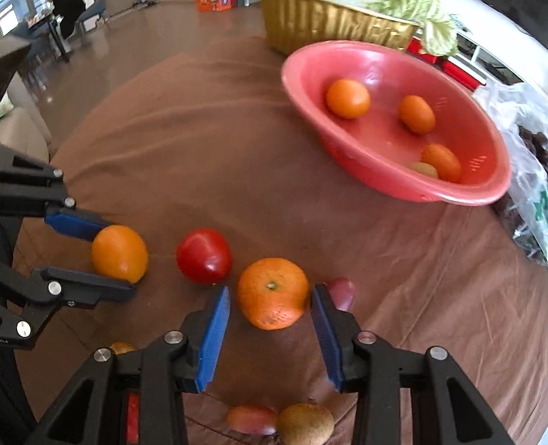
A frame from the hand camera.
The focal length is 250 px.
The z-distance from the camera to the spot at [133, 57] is 143.6 cm.
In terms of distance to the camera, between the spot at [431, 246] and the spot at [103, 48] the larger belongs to the spot at [103, 48].
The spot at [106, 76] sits 134.2 cm from the camera.
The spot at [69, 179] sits 17.8 cm from the camera.
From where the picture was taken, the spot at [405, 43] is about 21.5 cm away.
